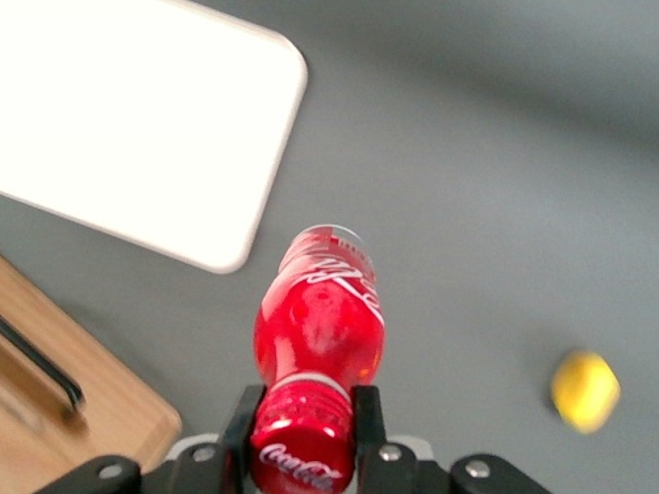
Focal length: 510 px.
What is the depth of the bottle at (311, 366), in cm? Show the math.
True size ≈ 3.9 cm
Endpoints: (257, 365), (376, 369)
Size in pixels = sqrt((376 - 257)^2 + (369 - 365)^2) = 119 px
Depth = focal length * true size / size in pixels = 510 * 3.9 / 119 = 16.7 cm
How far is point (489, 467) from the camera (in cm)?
10.0
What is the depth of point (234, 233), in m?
0.57
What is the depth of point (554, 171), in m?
0.55
